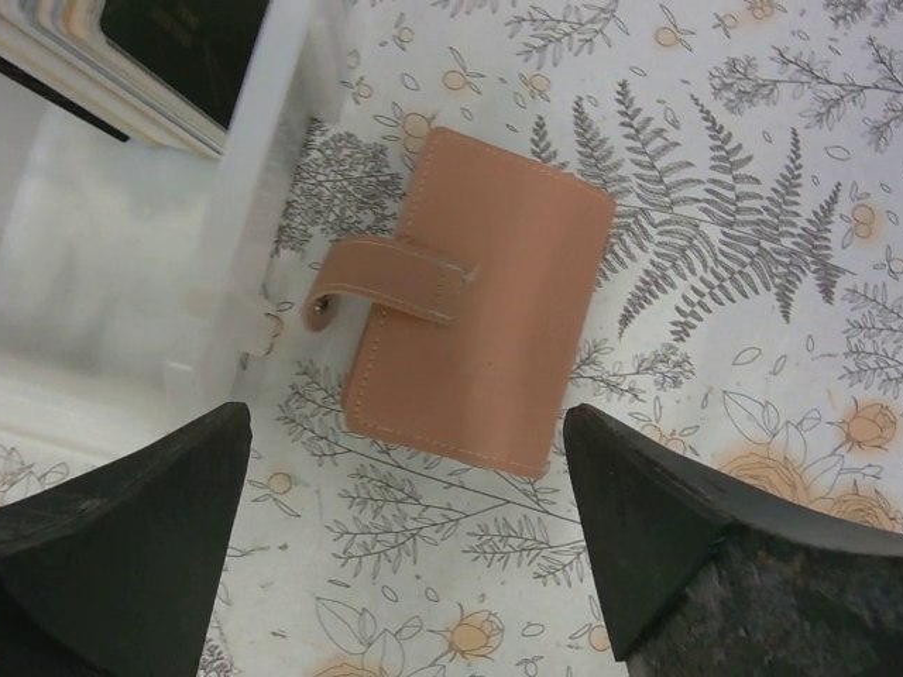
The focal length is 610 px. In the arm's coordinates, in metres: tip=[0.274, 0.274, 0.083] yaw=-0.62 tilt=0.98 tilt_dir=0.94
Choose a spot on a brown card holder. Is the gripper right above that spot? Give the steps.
Brown card holder: at (476, 282)
Where the gripper would land: (404, 417)
Offset right in the picture ≈ 0.024 m
Offset up in the picture ≈ 0.044 m
Picture right, in the arm's axes = (cos(yaw), sin(yaw)) = (cos(-0.62), sin(-0.62)) = (0.814, -0.581)
Picture up, in the arm's axes = (-sin(yaw), cos(yaw)) = (0.581, 0.814)
Move = offset right * picture right + offset up * picture up = 0.024 * (0.814, -0.581) + 0.044 * (0.581, 0.814) = (0.045, 0.022) m
Target = tip + move = (0.274, 0.274) + (0.045, 0.022) = (0.319, 0.296) m
Distance to move = sqrt(0.045^2 + 0.022^2) = 0.050 m
Lined up (within 0.02 m)? 0.050 >= 0.02, so no
